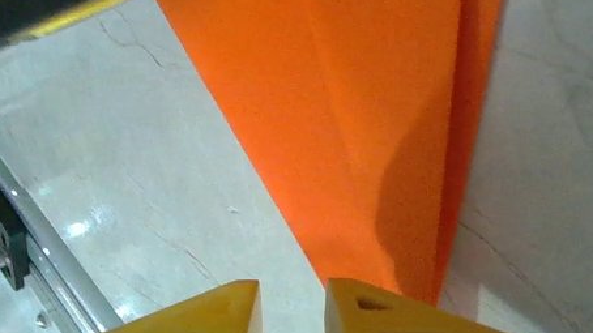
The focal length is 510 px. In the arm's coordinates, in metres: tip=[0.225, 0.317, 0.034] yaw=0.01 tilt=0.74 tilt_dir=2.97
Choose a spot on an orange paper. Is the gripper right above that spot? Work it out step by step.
Orange paper: at (320, 33)
Spot straight below the gripper: (372, 245)
Offset right in the image: about -0.013 m
Offset up in the image: about 0.045 m
Image right, in the arm's axes = (cos(yaw), sin(yaw)) = (cos(0.01), sin(0.01)) = (1.000, 0.010)
Image up, in the arm's axes = (-sin(yaw), cos(yaw)) = (-0.010, 1.000)
Move = offset right * image right + offset up * image up = -0.013 * (1.000, 0.010) + 0.045 * (-0.010, 1.000) = (-0.013, 0.045) m
New position = tip + move = (0.225, 0.317) + (-0.013, 0.045) = (0.212, 0.362) m
Distance to move = sqrt((-0.013)^2 + 0.045^2) = 0.047 m
Lined up (within 0.02 m)? 0.047 >= 0.02, so no
